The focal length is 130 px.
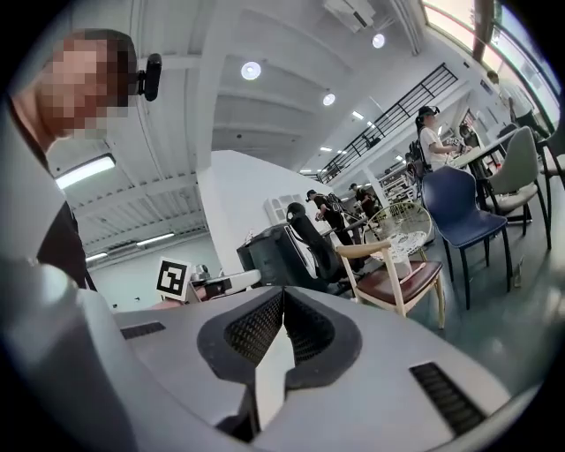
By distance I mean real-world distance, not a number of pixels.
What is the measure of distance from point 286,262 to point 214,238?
0.97 meters

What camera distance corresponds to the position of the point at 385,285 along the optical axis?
52.6 centimetres

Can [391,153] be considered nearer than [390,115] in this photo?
No

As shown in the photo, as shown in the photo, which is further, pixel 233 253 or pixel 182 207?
pixel 182 207

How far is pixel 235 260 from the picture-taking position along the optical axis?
1.63 m

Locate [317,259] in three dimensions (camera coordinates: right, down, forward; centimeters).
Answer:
(30.8, 35.6, 119.7)

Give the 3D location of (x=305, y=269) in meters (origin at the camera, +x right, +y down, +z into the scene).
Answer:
(0.249, 0.586, 1.538)

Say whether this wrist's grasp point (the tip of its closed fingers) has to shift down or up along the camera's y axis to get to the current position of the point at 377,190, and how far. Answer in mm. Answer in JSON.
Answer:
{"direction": "up", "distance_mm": 1307}

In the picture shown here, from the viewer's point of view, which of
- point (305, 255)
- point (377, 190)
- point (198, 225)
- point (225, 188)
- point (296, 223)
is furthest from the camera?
point (377, 190)

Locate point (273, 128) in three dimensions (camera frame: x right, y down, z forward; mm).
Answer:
(-537, -4515, 5754)

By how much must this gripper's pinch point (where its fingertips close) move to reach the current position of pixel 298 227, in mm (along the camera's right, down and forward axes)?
(144, 7, 1140)

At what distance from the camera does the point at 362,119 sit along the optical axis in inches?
204.35

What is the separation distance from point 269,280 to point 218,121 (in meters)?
6.07

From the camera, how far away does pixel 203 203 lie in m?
1.66

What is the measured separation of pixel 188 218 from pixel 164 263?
13.586 ft

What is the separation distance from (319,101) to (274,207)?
6065 millimetres

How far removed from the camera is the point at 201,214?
3.65 meters

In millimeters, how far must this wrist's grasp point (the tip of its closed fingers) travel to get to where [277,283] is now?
1450

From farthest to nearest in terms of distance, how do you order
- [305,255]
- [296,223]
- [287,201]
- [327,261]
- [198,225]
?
[198,225]
[287,201]
[305,255]
[296,223]
[327,261]

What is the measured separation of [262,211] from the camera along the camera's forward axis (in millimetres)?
3066

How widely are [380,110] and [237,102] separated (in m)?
6.21

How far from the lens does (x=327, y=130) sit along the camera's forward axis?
5743mm

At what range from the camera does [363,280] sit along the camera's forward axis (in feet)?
2.29

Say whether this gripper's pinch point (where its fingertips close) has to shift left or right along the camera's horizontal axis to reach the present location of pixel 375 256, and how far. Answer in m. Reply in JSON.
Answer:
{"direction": "right", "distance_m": 0.627}

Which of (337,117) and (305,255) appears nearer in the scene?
(305,255)

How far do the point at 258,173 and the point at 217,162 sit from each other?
3.528 ft

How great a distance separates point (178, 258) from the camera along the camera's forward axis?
12.268ft
